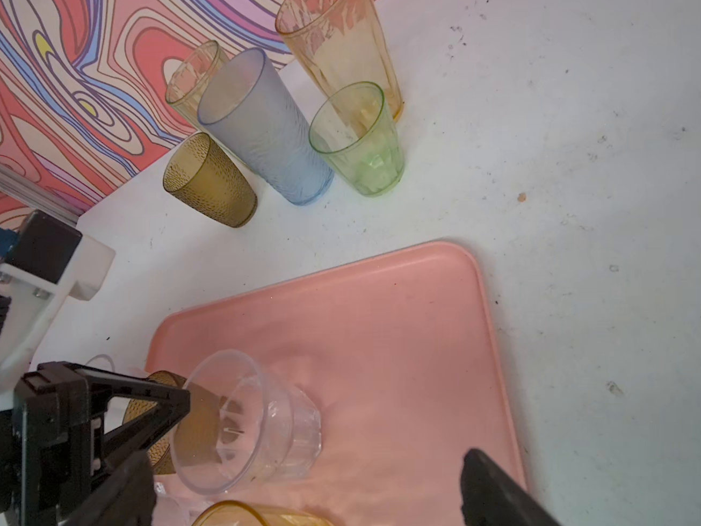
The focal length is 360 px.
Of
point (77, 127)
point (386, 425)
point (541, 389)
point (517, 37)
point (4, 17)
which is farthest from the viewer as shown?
point (77, 127)

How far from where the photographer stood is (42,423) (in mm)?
147

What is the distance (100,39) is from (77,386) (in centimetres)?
59.7

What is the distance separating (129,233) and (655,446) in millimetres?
686

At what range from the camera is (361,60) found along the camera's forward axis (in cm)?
32.6

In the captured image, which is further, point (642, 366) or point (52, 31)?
point (52, 31)

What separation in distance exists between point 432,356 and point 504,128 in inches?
7.73

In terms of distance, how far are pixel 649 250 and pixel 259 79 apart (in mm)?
294

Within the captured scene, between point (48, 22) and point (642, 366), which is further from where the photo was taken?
point (48, 22)

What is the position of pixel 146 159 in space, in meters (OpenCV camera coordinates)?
(-0.431, -0.203, 0.707)

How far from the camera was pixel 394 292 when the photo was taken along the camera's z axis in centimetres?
31.1

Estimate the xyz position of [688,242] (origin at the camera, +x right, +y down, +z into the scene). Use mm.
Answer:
(196, -11, 244)

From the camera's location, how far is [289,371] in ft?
1.064

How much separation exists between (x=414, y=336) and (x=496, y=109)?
8.22 inches

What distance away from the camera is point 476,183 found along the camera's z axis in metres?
0.324

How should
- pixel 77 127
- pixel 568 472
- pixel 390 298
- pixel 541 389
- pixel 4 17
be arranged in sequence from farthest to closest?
1. pixel 77 127
2. pixel 4 17
3. pixel 390 298
4. pixel 541 389
5. pixel 568 472

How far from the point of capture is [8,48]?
1.681 ft

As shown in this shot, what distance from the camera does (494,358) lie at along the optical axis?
25.5 cm

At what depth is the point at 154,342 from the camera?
1.376 ft

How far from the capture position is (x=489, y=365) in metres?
0.257

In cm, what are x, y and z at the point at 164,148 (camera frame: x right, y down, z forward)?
(-38.2, -21.9, 69.3)

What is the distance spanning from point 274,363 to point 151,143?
572 mm

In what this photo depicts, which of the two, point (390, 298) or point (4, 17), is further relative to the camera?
point (4, 17)
